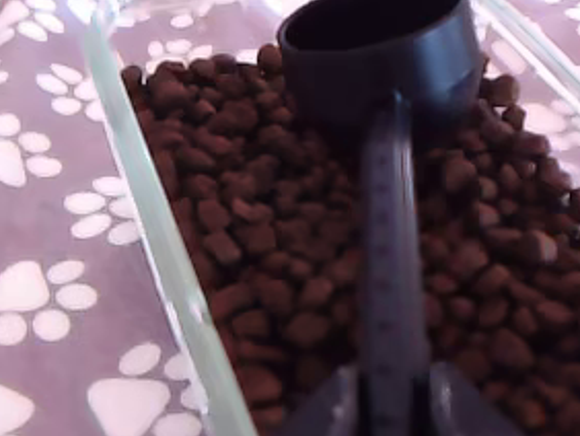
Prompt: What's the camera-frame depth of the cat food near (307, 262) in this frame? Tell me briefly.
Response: Close to 0.213 m.

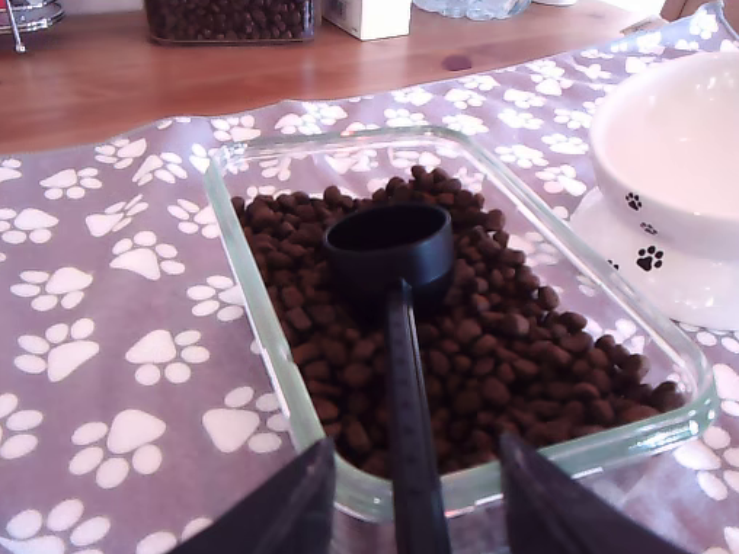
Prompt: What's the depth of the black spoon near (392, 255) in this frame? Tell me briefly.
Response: Close to 0.209 m.

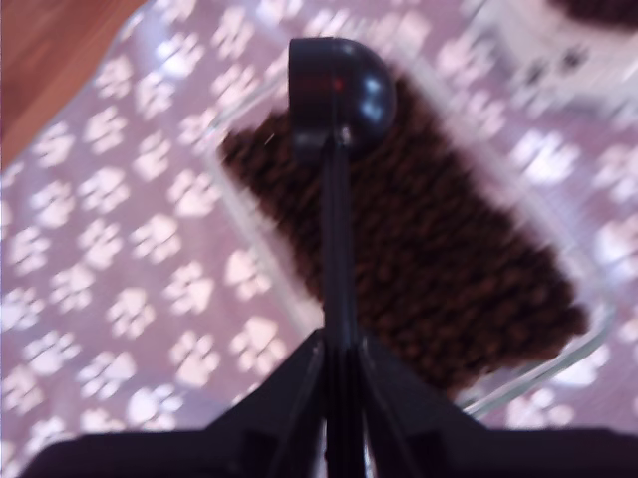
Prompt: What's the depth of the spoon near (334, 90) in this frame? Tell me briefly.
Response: Close to 0.145 m.

